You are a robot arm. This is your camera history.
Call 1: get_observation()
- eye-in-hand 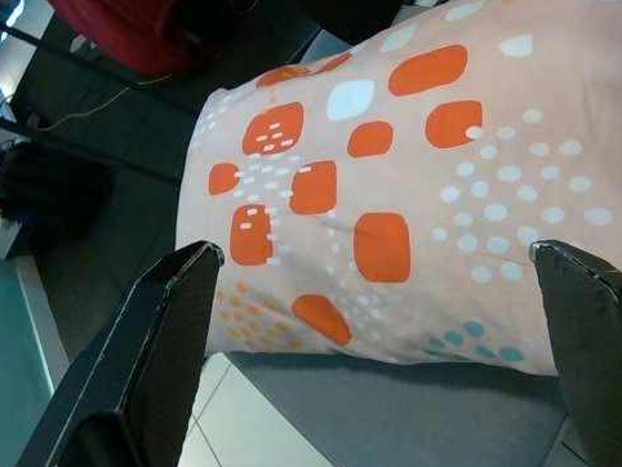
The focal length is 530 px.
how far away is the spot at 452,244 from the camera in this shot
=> I'd estimate 42.9 centimeters.
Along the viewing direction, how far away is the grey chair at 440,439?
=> The depth is 56.5 centimeters.
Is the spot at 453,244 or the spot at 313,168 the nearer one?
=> I'd say the spot at 453,244.
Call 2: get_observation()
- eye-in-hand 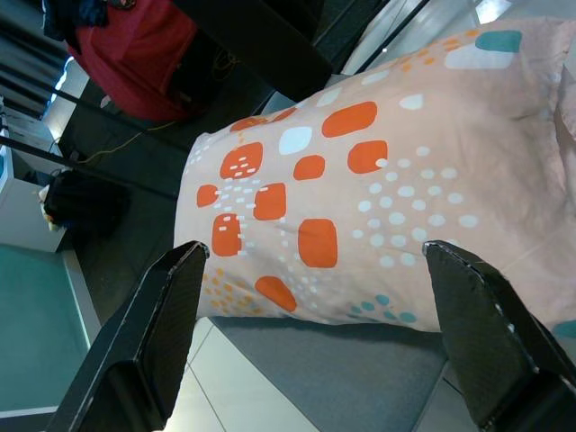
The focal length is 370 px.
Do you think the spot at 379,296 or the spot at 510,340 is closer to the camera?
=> The spot at 510,340, I think.
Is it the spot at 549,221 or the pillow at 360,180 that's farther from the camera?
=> The pillow at 360,180 is the more distant one.
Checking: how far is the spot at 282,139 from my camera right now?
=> Depth: 57.9 centimeters.
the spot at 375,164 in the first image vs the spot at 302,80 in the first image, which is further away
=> The spot at 302,80 in the first image is deeper.
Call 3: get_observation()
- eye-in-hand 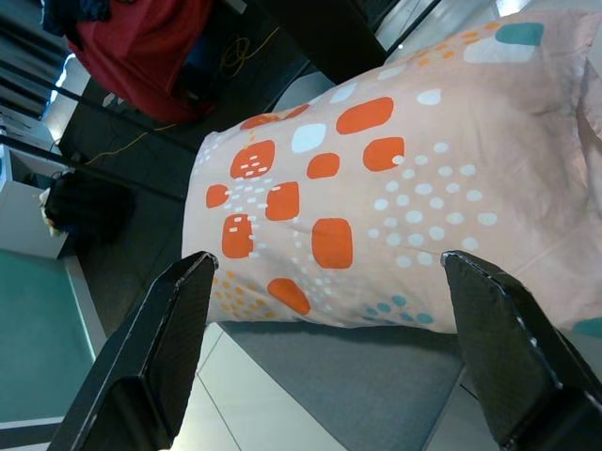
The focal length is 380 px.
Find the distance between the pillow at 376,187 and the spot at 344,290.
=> About 13.1 centimeters apart.
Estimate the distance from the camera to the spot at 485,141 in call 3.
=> Around 41.0 centimeters.
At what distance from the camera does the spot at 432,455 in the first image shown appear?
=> About 57.0 centimeters from the camera.
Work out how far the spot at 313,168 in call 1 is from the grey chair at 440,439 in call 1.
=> Just about 31.3 centimeters.
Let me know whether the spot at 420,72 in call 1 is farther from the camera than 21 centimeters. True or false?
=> true
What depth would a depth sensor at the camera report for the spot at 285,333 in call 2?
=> That's 65.5 centimeters.
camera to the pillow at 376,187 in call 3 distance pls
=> About 45.6 centimeters from the camera.
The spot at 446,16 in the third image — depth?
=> Approximately 114.0 centimeters.
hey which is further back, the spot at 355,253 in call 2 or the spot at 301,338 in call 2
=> The spot at 301,338 in call 2 is more distant.
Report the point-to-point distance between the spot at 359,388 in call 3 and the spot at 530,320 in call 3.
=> 55.4 centimeters
